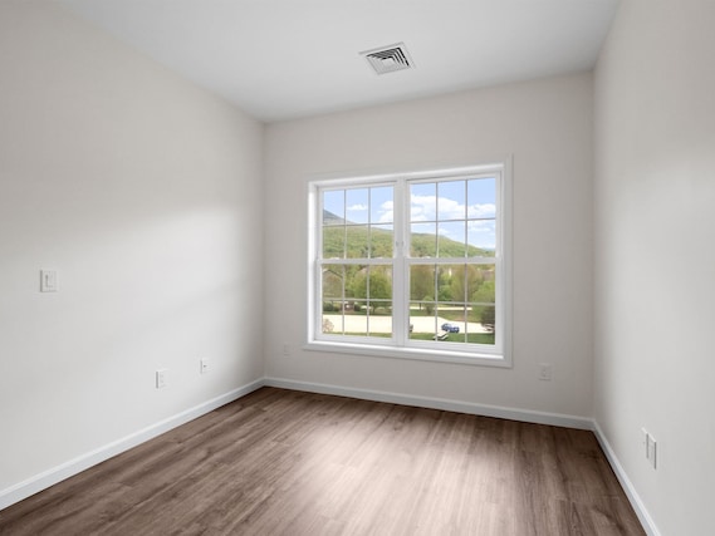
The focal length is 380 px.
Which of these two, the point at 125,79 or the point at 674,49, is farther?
the point at 125,79

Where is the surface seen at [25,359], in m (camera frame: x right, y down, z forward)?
(-1.74, 0.48, 2.07)

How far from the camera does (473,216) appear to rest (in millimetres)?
3259

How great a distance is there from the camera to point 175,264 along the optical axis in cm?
296

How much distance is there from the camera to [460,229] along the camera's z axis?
329 centimetres

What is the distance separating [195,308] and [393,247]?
1.77 meters

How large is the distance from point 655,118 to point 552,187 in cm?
127

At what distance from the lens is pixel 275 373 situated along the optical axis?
153 inches

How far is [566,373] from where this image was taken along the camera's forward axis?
2.81 m

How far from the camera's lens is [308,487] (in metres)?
2.10

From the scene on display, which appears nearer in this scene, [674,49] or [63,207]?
[674,49]

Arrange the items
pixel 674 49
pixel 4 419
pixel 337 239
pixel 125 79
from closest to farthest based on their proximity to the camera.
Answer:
1. pixel 674 49
2. pixel 4 419
3. pixel 125 79
4. pixel 337 239

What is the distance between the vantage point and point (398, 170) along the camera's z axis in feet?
11.0

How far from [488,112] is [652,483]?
8.70 ft

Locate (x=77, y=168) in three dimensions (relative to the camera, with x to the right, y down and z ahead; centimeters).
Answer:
(-165, -59, 232)

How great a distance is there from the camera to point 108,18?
235 centimetres

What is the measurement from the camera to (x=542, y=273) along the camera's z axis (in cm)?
288

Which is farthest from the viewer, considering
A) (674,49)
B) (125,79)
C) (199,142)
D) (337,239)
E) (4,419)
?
(337,239)

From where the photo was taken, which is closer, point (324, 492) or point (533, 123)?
point (324, 492)

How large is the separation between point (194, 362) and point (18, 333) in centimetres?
124

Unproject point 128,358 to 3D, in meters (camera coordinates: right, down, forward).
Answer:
(-1.52, 0.60, 2.60)

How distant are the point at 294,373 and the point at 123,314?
5.59 ft

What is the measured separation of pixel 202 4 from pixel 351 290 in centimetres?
246
